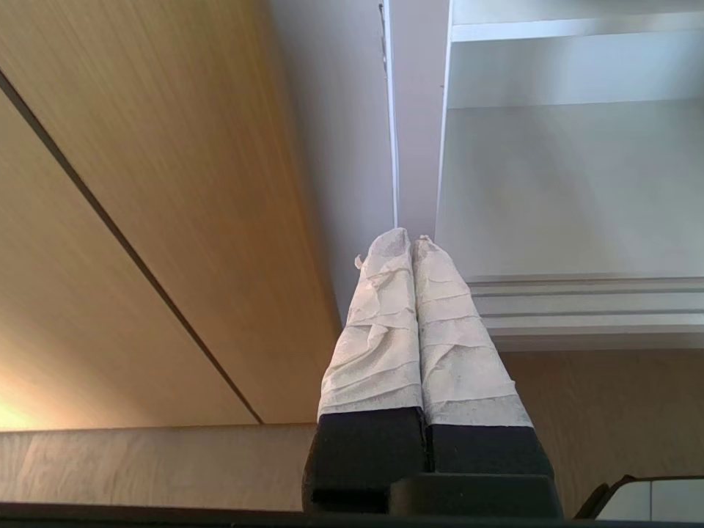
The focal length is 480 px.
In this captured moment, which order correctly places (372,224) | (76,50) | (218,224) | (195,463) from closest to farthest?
(76,50)
(218,224)
(372,224)
(195,463)

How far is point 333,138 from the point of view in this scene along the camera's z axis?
43.1 centimetres

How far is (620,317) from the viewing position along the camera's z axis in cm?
75.1

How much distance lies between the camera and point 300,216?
34.0 centimetres

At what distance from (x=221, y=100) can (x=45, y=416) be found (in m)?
0.53

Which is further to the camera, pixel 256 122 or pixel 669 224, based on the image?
pixel 669 224

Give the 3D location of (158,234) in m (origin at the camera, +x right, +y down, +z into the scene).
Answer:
(-0.138, -0.021, 0.346)

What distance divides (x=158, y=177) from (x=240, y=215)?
5.8 cm

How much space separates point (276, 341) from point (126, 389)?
196 mm

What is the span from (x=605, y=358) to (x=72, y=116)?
0.81 m

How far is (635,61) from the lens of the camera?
3.178 ft

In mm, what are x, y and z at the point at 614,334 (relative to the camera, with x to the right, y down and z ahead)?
(419, 113, 753)

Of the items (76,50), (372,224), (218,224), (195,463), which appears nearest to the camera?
(76,50)

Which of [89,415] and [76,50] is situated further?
[89,415]

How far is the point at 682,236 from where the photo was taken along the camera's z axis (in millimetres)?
825

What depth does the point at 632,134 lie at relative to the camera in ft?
3.23

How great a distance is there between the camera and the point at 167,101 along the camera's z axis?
0.27m

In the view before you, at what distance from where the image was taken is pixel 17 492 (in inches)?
28.65

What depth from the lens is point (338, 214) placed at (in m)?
0.51

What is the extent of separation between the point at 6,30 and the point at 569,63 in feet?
3.29

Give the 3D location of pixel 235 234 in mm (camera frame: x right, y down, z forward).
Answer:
(-85, -21, 351)

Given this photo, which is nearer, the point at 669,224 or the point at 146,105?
the point at 146,105

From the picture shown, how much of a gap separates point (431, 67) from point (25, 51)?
276 mm
